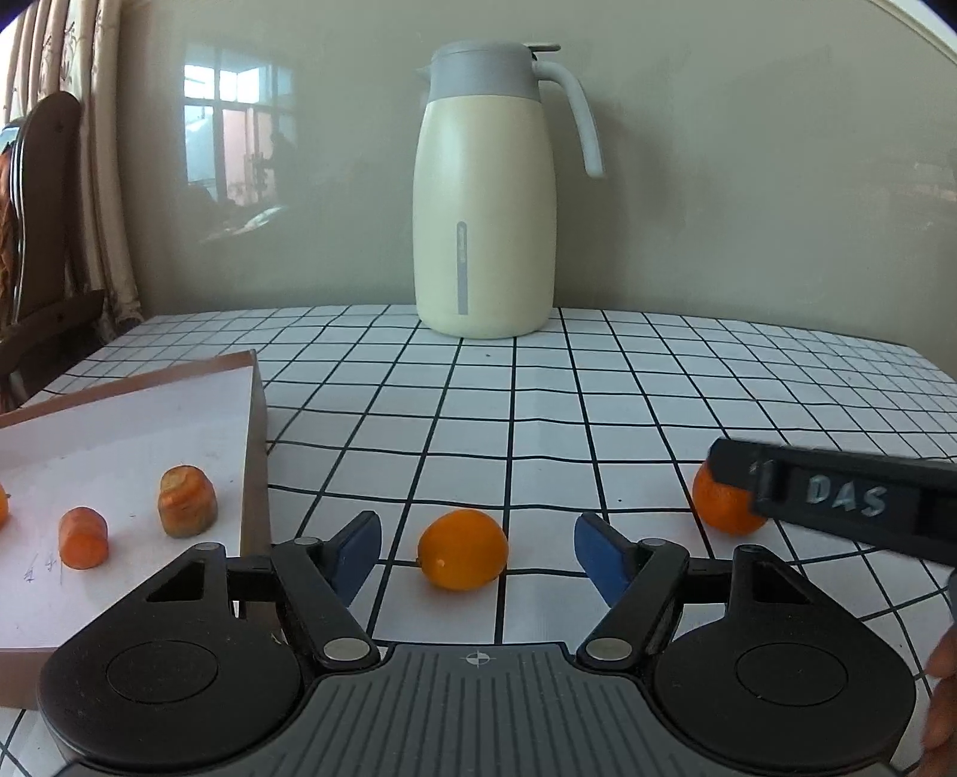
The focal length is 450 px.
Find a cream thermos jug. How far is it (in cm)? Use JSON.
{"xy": [486, 196], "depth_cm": 32.8}
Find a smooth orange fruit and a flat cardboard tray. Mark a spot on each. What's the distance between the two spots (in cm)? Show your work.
Smooth orange fruit: at (462, 550), depth ≈ 15.5 cm
Flat cardboard tray: at (120, 430), depth ≈ 23.5 cm
Gap in the image plane ≈ 24.3 cm
Depth gap = 23.5 − 15.5 = 8.0 cm
Distance = √(gap in the image plane² + depth gap²) = √(24.3² + 8.0²) = 25.6 cm
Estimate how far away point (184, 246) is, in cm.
49.9
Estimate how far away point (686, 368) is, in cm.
34.3
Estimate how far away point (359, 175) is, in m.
0.45
